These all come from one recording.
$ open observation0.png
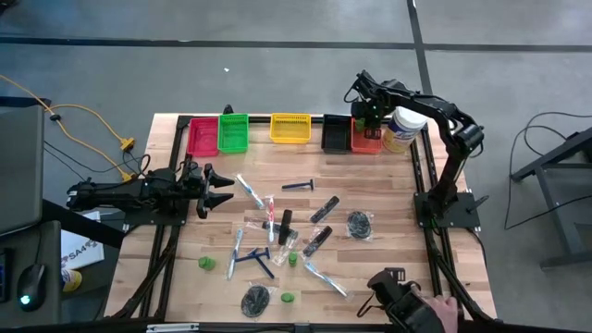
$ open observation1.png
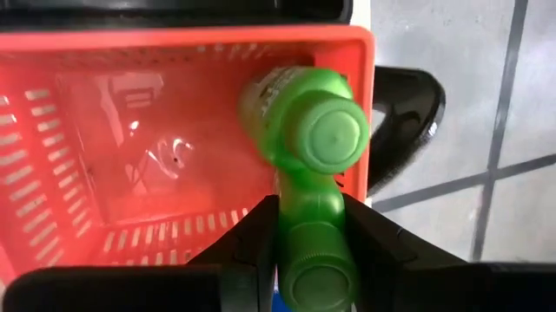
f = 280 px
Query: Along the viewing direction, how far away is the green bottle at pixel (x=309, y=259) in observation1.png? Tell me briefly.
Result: Estimated at 7.2 centimetres.
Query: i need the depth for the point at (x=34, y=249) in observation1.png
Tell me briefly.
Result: Approximately 11.3 centimetres.
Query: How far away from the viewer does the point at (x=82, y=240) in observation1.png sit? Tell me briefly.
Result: 14.2 centimetres.
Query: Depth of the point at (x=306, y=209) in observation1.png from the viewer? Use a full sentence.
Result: The camera is 8.4 centimetres from the point at (x=306, y=209) in observation1.png.
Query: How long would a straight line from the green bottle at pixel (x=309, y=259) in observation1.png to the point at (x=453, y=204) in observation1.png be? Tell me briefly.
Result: The distance is about 170.5 centimetres.
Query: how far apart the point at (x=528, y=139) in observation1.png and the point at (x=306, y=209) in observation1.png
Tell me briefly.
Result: Estimated: 194.4 centimetres.
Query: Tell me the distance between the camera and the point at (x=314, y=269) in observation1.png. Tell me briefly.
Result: 7.2 centimetres or so.
